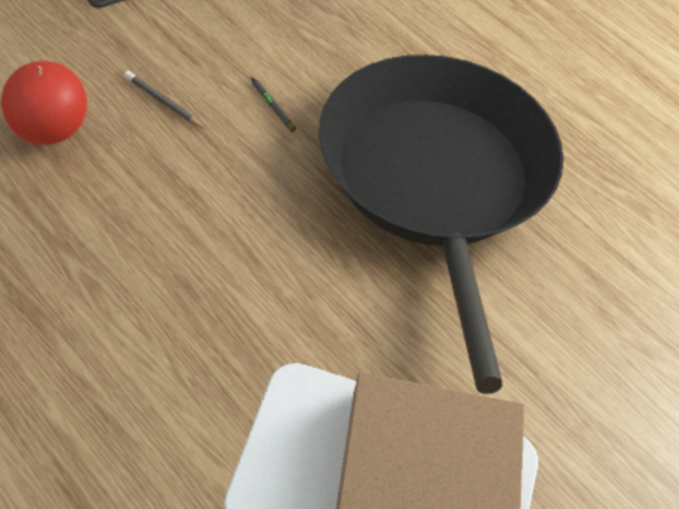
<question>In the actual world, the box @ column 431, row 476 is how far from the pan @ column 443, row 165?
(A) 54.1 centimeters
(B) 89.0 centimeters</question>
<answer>A</answer>
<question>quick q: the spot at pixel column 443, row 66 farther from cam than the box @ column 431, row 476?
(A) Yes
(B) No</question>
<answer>A</answer>
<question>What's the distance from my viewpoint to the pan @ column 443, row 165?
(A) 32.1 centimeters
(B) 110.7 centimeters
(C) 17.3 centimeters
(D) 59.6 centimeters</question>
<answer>B</answer>
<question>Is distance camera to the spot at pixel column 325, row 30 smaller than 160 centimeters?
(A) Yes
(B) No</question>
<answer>A</answer>
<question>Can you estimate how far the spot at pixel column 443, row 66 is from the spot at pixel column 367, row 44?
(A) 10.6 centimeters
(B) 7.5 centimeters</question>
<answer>A</answer>
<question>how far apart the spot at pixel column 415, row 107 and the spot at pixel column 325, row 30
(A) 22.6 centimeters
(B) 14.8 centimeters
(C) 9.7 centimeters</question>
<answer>B</answer>
